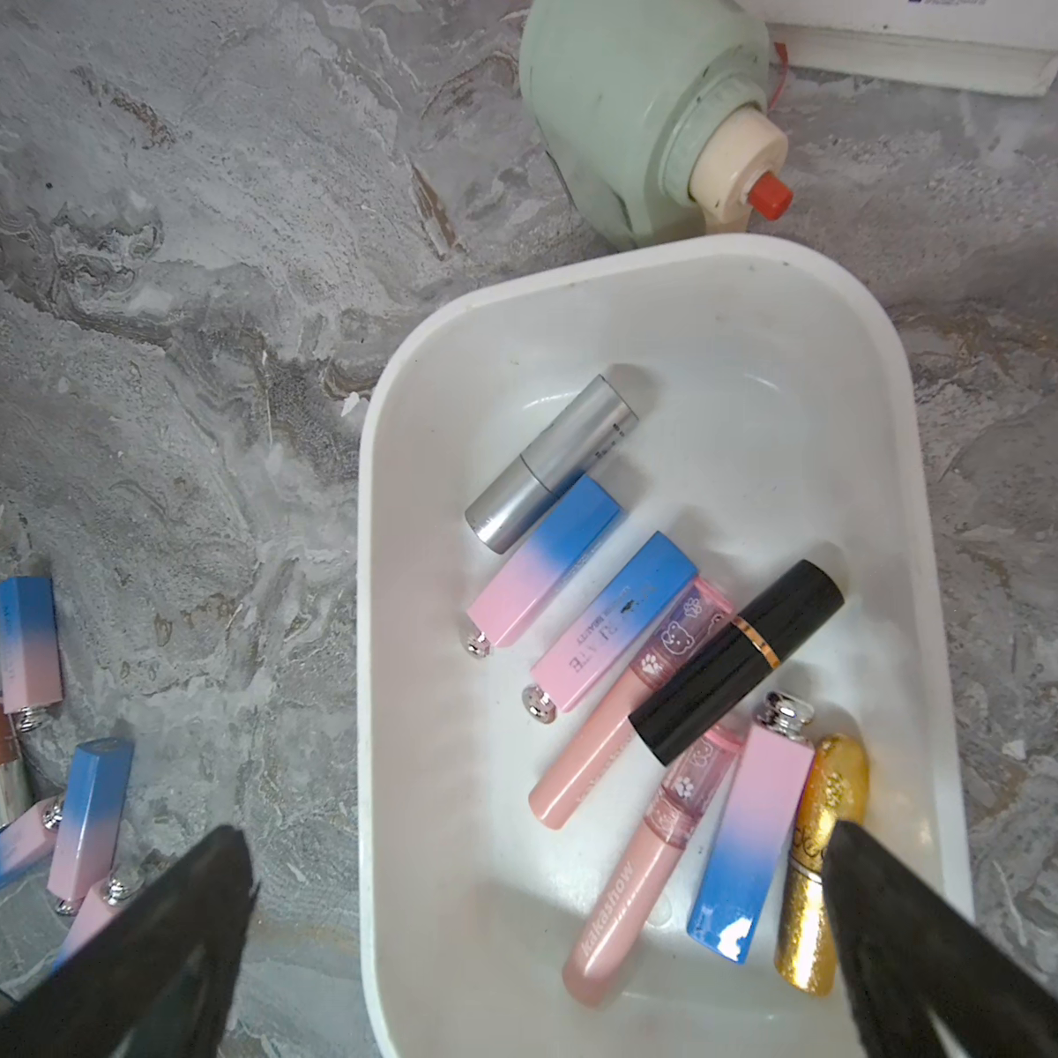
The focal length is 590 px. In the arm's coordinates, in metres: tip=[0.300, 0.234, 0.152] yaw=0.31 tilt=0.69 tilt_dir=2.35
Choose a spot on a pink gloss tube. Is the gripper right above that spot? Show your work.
Pink gloss tube: at (694, 780)
Spot straight below the gripper: (664, 732)
Offset right in the picture ~ 0.007 m
Offset up in the picture ~ -0.017 m
Picture right, in the arm's axes = (cos(yaw), sin(yaw)) = (cos(0.31), sin(0.31)) = (0.952, 0.305)
Picture up, in the arm's axes = (-sin(yaw), cos(yaw)) = (-0.305, 0.952)
Move = offset right * picture right + offset up * picture up = 0.007 * (0.952, 0.305) + (-0.017) * (-0.305, 0.952) = (0.012, -0.014) m
New position = tip + move = (0.300, 0.234) + (0.012, -0.014) = (0.312, 0.220) m
Length of the move = sqrt(0.012**2 + (-0.014)**2) = 0.018 m
Lined up (within 0.02 m)? 0.018 < 0.02, so yes
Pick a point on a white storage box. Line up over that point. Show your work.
White storage box: at (741, 339)
Spot straight below the gripper: (664, 732)
Offset right in the picture ~ 0.029 m
Offset up in the picture ~ 0.126 m
Picture right, in the arm's axes = (cos(yaw), sin(yaw)) = (cos(0.31), sin(0.31)) = (0.952, 0.305)
Picture up, in the arm's axes = (-sin(yaw), cos(yaw)) = (-0.305, 0.952)
Move = offset right * picture right + offset up * picture up = 0.029 * (0.952, 0.305) + 0.126 * (-0.305, 0.952) = (-0.011, 0.129) m
New position = tip + move = (0.300, 0.234) + (-0.011, 0.129) = (0.289, 0.363) m
Length of the move = sqrt((-0.011)**2 + 0.129**2) = 0.129 m
Lined up to begin with (within 0.02 m)? 0.129 >= 0.02, so no
